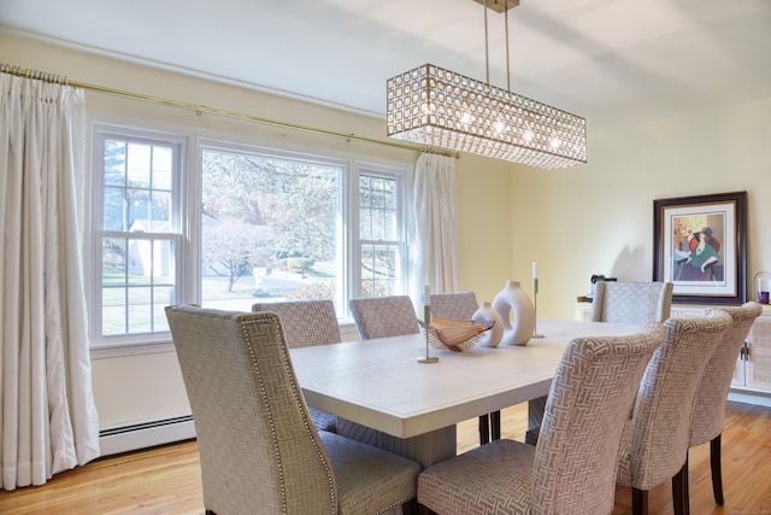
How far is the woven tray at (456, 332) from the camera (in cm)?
224.2
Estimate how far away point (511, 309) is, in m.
2.479
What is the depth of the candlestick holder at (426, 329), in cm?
206.8
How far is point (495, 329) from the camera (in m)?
2.434
